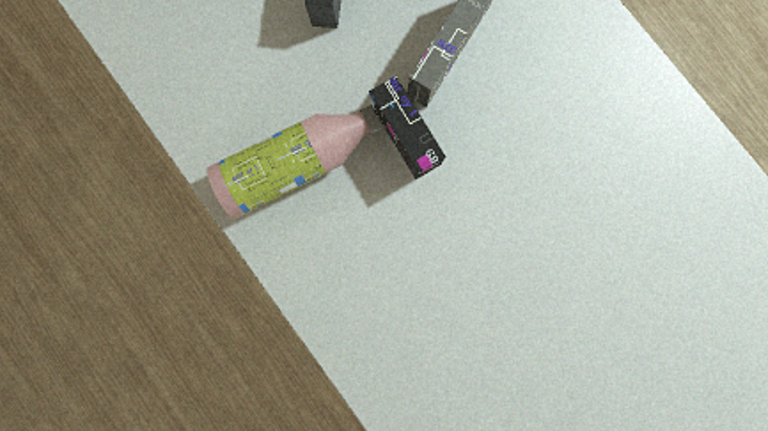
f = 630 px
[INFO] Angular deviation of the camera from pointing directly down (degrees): 3
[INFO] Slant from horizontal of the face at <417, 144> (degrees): 1
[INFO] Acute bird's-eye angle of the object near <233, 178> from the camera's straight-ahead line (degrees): 66
